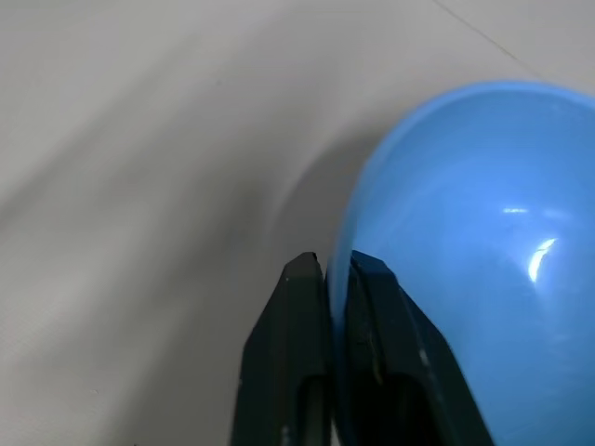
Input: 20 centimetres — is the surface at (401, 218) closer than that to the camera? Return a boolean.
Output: True
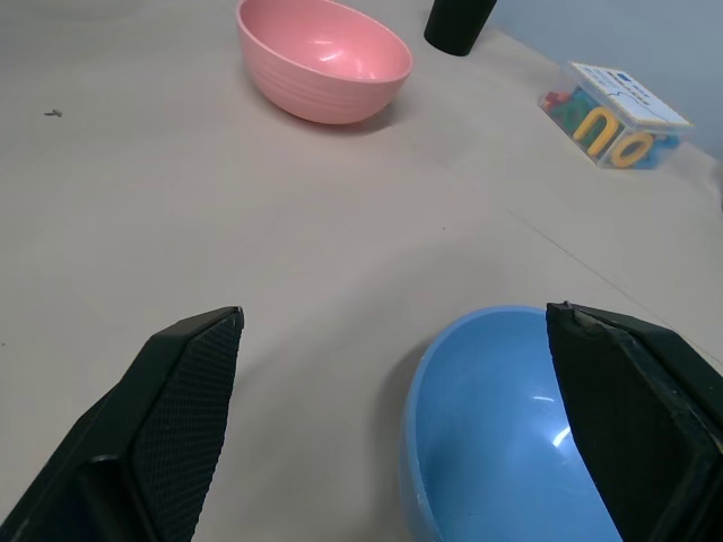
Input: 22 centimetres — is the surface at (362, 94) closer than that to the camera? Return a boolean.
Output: False
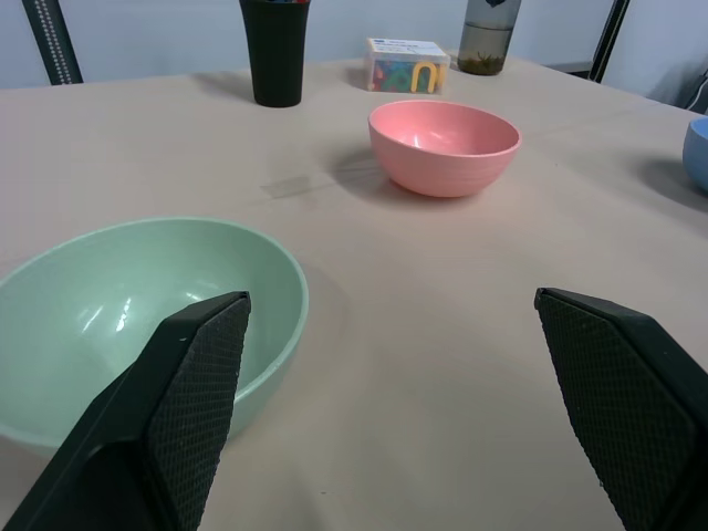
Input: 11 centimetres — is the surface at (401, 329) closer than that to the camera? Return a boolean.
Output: False
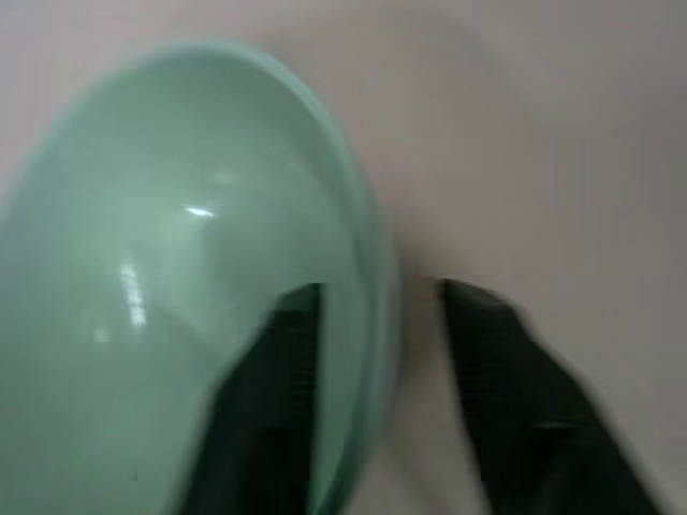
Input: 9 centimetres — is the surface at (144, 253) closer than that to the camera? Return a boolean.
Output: False
